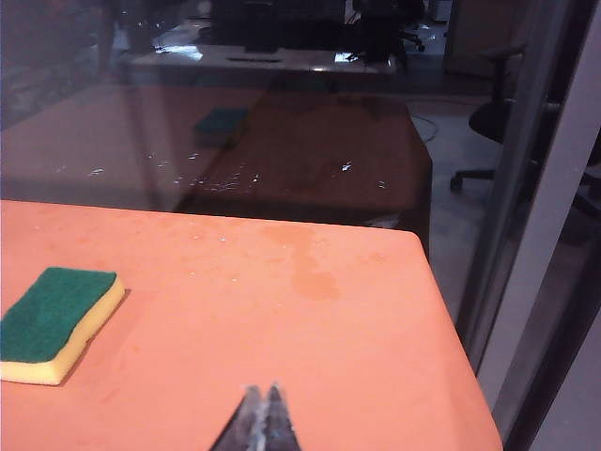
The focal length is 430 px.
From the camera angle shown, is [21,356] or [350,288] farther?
[350,288]

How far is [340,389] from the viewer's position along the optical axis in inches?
12.62

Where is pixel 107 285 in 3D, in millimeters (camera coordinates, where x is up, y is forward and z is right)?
(-54, 377, -174)

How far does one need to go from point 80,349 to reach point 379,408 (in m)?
0.239

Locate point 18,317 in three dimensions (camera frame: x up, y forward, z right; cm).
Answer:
(-7.4, 34.2, -23.0)

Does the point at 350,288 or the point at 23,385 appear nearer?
the point at 23,385

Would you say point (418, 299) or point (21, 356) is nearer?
point (21, 356)

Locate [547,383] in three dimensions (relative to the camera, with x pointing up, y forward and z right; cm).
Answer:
(-23.1, 62.0, 35.0)

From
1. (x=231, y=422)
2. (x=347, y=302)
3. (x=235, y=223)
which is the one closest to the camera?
(x=231, y=422)

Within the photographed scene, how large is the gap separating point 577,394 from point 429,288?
1.154ft

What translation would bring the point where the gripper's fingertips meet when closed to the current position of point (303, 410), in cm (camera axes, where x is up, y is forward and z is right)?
(-9.5, 21.0, 0.7)

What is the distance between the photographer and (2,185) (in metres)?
0.627

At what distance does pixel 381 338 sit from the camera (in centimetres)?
36.2

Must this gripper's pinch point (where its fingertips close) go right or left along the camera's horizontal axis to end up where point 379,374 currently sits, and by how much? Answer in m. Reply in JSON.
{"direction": "right", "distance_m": 0.066}

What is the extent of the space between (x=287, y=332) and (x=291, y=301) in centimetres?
3.9

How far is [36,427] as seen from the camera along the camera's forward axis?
0.957ft

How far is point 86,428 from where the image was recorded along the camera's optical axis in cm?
29.2

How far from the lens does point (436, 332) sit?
1.220 feet

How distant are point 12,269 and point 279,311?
278mm

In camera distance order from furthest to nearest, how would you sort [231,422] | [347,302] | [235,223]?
[235,223]
[347,302]
[231,422]

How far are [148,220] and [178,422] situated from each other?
0.279 metres

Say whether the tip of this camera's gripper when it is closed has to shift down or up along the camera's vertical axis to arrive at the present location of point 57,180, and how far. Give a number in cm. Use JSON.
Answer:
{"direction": "up", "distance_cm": 10.1}

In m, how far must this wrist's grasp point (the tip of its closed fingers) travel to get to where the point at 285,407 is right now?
0.233

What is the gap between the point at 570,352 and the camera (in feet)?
1.864

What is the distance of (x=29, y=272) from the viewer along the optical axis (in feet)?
1.415

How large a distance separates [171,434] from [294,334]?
121mm

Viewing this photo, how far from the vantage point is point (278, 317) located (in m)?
0.383
